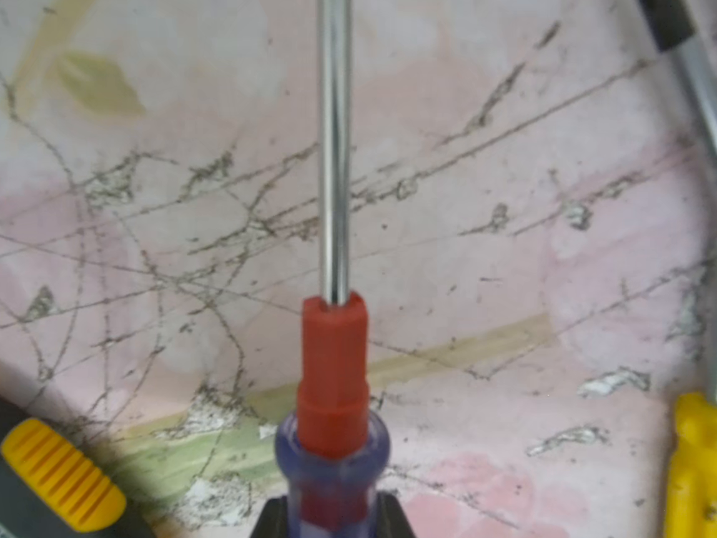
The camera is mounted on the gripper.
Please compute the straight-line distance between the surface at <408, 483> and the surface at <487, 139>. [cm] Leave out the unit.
9.2
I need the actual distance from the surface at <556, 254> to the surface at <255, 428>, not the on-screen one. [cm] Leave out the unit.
9.1
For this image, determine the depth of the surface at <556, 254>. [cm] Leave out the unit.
10.5
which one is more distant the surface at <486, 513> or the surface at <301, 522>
surface at <486, 513>
